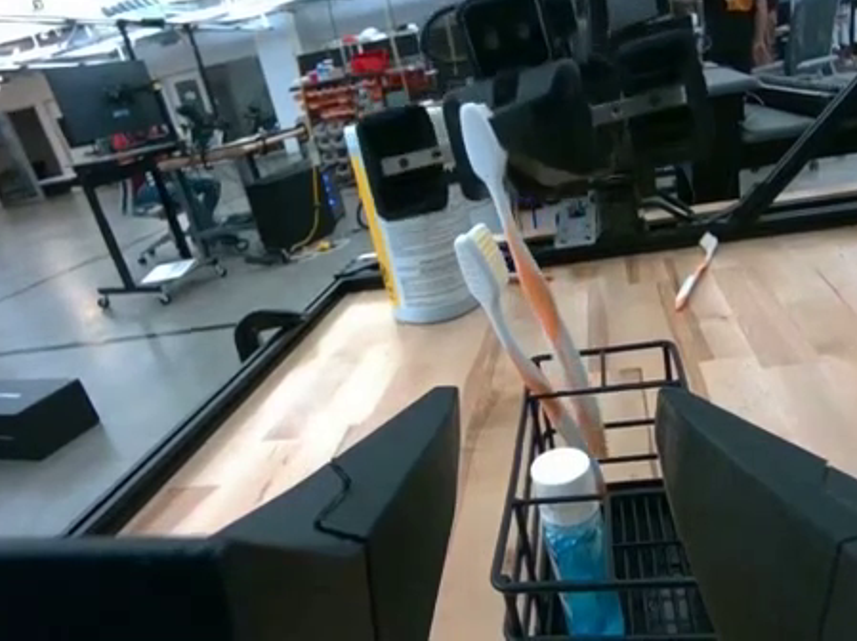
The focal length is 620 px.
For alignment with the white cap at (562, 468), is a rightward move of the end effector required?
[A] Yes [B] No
[A]
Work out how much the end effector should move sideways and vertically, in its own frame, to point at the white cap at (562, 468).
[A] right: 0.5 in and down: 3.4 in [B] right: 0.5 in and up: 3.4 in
[A]
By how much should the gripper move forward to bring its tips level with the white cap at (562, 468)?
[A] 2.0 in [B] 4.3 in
[B]
